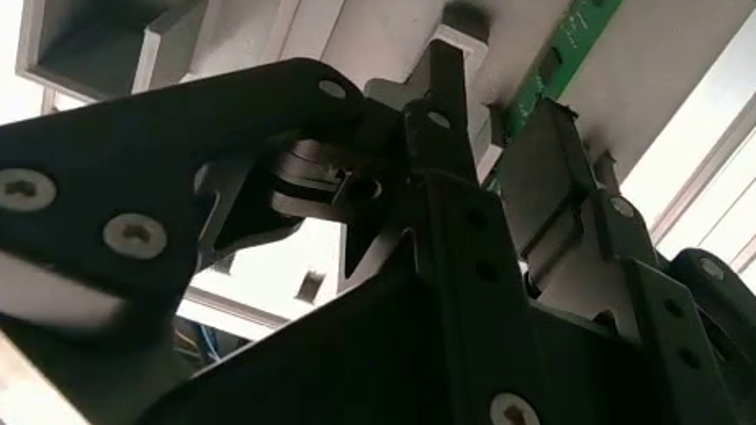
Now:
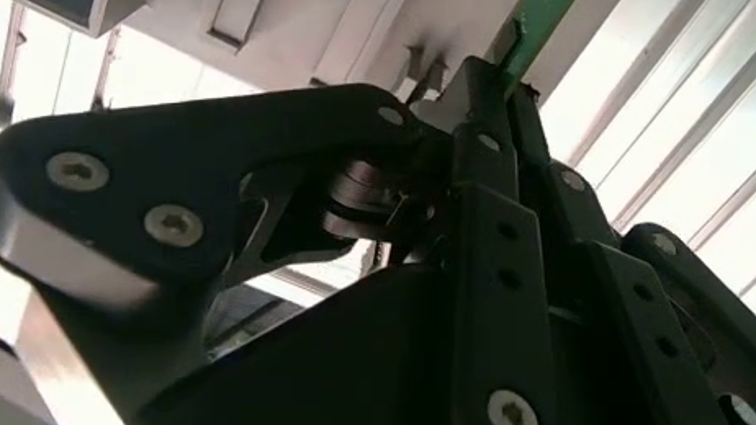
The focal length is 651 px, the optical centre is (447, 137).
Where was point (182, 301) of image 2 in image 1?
on the gripper
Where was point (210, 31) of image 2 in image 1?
hidden
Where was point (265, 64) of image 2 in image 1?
hidden
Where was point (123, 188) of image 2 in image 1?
on the gripper
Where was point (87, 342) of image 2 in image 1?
on the gripper
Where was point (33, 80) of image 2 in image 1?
hidden
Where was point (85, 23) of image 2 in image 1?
hidden
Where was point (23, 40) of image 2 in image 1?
hidden
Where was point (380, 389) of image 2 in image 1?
on the gripper
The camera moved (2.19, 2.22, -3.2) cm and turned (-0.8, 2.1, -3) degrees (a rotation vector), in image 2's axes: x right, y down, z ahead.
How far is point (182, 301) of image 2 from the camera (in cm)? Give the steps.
Match in image 1: it moves with the camera, so can't triangulate
Estimated depth ≈ 7.0 cm
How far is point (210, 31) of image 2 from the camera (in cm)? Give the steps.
Match in image 1: hidden, so can't triangulate
Estimated depth ≈ 25.0 cm
